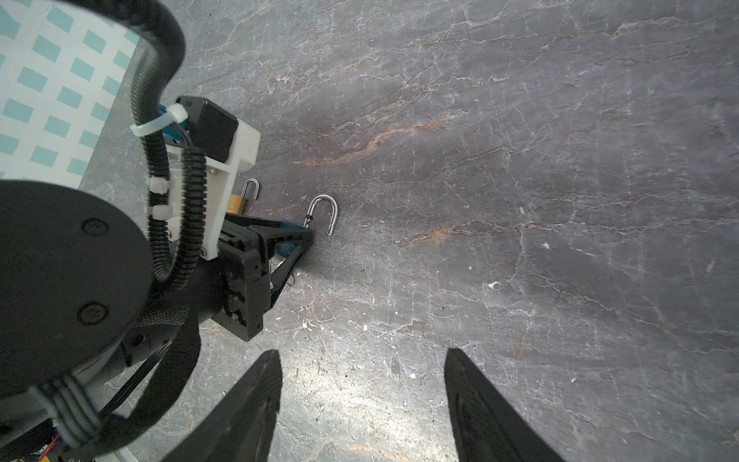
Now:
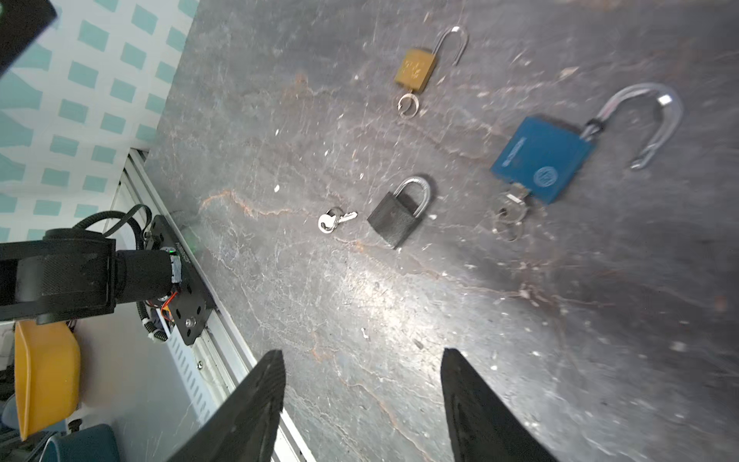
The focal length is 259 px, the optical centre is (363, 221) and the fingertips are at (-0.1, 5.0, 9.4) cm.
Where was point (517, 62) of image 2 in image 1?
[283, 194]
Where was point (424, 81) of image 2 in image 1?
[239, 210]
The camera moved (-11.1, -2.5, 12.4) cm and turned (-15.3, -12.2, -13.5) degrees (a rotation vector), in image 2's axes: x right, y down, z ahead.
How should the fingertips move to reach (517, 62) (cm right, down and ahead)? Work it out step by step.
Match in image 1: (283, 194)
Lens distortion: small
With the camera's turn undone = (283, 194) rotated by (15.3, 12.2, 13.5) degrees = (354, 111)
Shift in x = 354 - 517 = -163 px
Pixels from centre = 354 - 363 = -9 px
Depth = (focal length · move right - pixels from centre · move ahead) / shift = (259 · (-11.1) - (-9) · 12.4) / (-163) = (-2874.9 - (-111.6)) / (-163) = -2763.3 / (-163) = 17.0 cm
Right of the camera ≈ 10.2 cm
Down from the camera ≈ -9.8 cm
From the fingertips = (right, down, depth) - fingertips = (10.2, -9.8, 17.0) - (-0.1, 5.0, 9.4) = (10.3, -14.8, 7.6) cm
Between the fingers? no
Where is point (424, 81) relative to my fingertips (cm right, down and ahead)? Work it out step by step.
Match in image 1: (239, 210)
Lens distortion: small
With the camera's turn undone = (239, 210) rotated by (15.3, 12.2, 13.5) degrees = (310, 120)
Shift in x = 310 - 424 = -114 px
Pixels from centre = 310 - 363 = -53 px
Depth = (focal length · move right - pixels from centre · move ahead) / shift = (259 · (-11.1) - (-53) · 12.4) / (-114) = (-2874.9 - (-657.2)) / (-114) = -2217.7 / (-114) = 19.5 cm
Right of the camera ≈ 4.6 cm
Down from the camera ≈ -9.9 cm
From the fingertips = (right, down, depth) - fingertips = (4.6, -9.9, 19.5) - (-0.1, 5.0, 9.4) = (4.7, -14.9, 10.1) cm
Between the fingers? no
